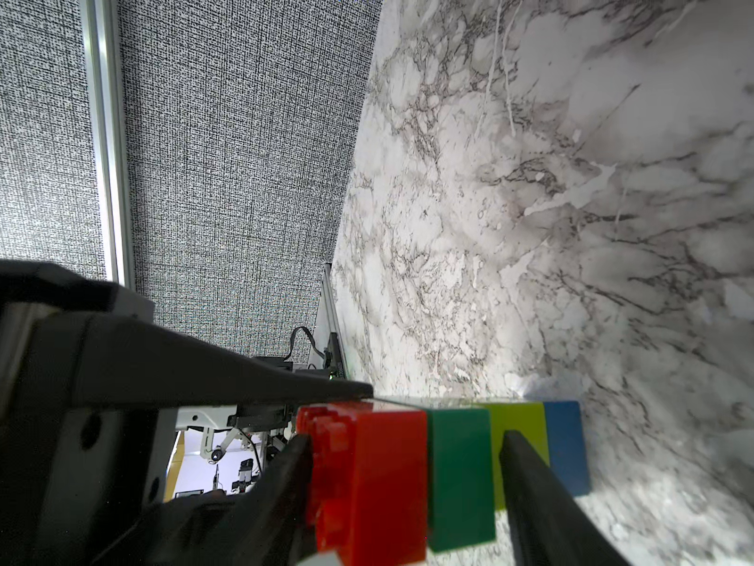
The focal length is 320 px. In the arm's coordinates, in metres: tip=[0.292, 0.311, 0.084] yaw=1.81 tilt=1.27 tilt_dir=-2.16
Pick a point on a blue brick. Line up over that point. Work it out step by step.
Blue brick: pixel (564, 441)
Where the gripper would land: (547, 442)
Gap right in the image ≈ 0.001 m
Gap up in the image ≈ 0.000 m
Image right, in the arm's axes = (cos(yaw), sin(yaw)) = (cos(1.81), sin(1.81)) = (-0.237, 0.972)
Image up, in the arm's axes = (-sin(yaw), cos(yaw)) = (-0.972, -0.237)
Move = gap right · image right + gap up · image up = 0.001 · (-0.237, 0.972) + 0.000 · (-0.972, -0.237) = (0.000, 0.001) m
Target = tip + move = (0.292, 0.311) + (0.000, 0.001) = (0.292, 0.312) m
Distance to move = √(0.000² + 0.001²) = 0.001 m
Lined up before the move (within 0.02 m)? 0.001 < 0.02, so yes
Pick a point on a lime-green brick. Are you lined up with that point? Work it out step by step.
Lime-green brick: pixel (521, 416)
Where the gripper would land: (547, 442)
Gap right in the image ≈ 0.002 m
Gap up in the image ≈ 0.009 m
Image right, in the arm's axes = (cos(yaw), sin(yaw)) = (cos(1.81), sin(1.81)) = (-0.237, 0.972)
Image up, in the arm's axes = (-sin(yaw), cos(yaw)) = (-0.972, -0.237)
Move = gap right · image right + gap up · image up = 0.002 · (-0.237, 0.972) + 0.009 · (-0.972, -0.237) = (-0.009, 0.000) m
Target = tip + move = (0.292, 0.311) + (-0.009, 0.000) = (0.283, 0.311) m
Distance to move = √((-0.009)² + 0.000²) = 0.009 m
Lined up (within 0.02 m)? 0.009 < 0.02, so yes
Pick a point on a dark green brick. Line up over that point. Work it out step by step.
Dark green brick: pixel (458, 470)
Where the gripper would land: (547, 442)
Gap right in the image ≈ 0.015 m (as if seen from straight overhead; perspective puts the point's pixel left of the landing spot)
Gap up in the image ≈ -0.002 m
Image right, in the arm's axes = (cos(yaw), sin(yaw)) = (cos(1.81), sin(1.81)) = (-0.237, 0.972)
Image up, in the arm's axes = (-sin(yaw), cos(yaw)) = (-0.972, -0.237)
Move = gap right · image right + gap up · image up = 0.015 · (-0.237, 0.972) + (-0.002) · (-0.972, -0.237) = (-0.002, 0.015) m
Target = tip + move = (0.292, 0.311) + (-0.002, 0.015) = (0.290, 0.326) m
Distance to move = √((-0.002)² + 0.015²) = 0.015 m
Lined up before the move (within 0.02 m)? 0.015 < 0.02, so yes
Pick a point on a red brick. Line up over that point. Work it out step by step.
Red brick: pixel (385, 470)
Where the gripper would land: (547, 442)
Gap right in the image ≈ 0.014 m (as if seen from straight overhead; perspective puts the point's pixel left of the landing spot)
Gap up in the image ≈ 0.000 m
Image right, in the arm's axes = (cos(yaw), sin(yaw)) = (cos(1.81), sin(1.81)) = (-0.237, 0.972)
Image up, in the arm's axes = (-sin(yaw), cos(yaw)) = (-0.972, -0.237)
Move = gap right · image right + gap up · image up = 0.014 · (-0.237, 0.972) + 0.000 · (-0.972, -0.237) = (-0.003, 0.014) m
Target = tip + move = (0.292, 0.311) + (-0.003, 0.014) = (0.289, 0.325) m
Distance to move = √((-0.003)² + 0.014²) = 0.014 m
Lined up before the move (within 0.02 m)? 0.014 < 0.02, so yes
